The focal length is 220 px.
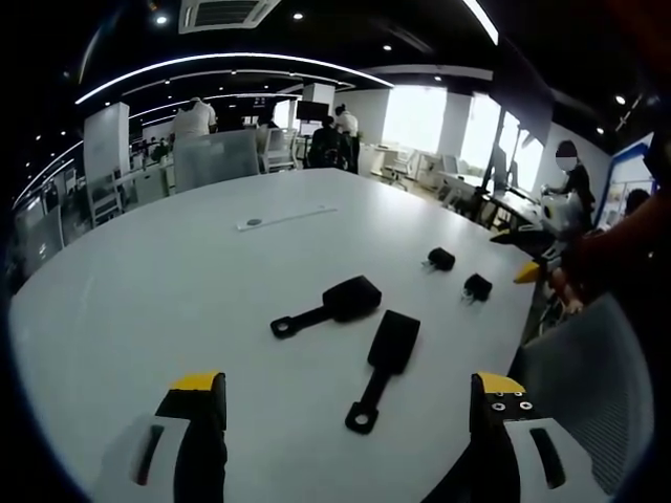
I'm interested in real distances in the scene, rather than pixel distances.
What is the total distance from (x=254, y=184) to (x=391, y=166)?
4553 millimetres

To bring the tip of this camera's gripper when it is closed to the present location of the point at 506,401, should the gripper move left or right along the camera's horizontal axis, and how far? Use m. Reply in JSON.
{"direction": "right", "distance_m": 0.064}

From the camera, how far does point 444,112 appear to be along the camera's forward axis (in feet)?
12.714

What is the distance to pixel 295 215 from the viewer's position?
57.5cm

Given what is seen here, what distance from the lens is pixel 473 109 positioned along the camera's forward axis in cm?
340.1

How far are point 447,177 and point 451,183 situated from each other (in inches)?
3.44

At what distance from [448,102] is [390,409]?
5.807m

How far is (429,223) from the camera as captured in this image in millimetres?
647

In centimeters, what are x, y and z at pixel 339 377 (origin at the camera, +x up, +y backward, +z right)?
(-12.1, -22.7, -0.9)

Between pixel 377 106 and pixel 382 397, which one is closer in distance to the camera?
pixel 382 397

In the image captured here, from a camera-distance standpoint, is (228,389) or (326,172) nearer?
(228,389)

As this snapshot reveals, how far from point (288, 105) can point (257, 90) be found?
1251 millimetres

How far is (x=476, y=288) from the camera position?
368mm

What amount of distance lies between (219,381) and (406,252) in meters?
0.445

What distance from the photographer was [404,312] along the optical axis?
0.323 meters

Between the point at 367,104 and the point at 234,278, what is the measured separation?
667.1cm

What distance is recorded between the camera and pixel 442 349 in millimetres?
270

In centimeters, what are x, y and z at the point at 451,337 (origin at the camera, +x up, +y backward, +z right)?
(-10.0, -28.8, 15.1)

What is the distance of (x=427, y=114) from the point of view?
13.601 feet

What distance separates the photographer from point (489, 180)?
880 millimetres

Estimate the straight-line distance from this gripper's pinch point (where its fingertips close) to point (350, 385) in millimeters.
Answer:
126

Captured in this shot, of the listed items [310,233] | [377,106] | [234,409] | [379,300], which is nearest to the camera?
[234,409]

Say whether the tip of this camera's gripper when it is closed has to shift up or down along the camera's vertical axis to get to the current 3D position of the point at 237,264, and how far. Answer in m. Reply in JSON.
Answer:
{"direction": "up", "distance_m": 0.067}

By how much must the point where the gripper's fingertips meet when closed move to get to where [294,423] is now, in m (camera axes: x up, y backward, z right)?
(-0.093, -0.060, -0.056)

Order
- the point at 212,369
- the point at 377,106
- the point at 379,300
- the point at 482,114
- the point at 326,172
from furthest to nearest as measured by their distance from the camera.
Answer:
the point at 377,106, the point at 482,114, the point at 326,172, the point at 379,300, the point at 212,369

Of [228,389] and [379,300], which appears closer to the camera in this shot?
[228,389]

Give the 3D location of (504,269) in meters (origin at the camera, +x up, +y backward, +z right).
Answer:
(-0.002, -0.477, 0.410)
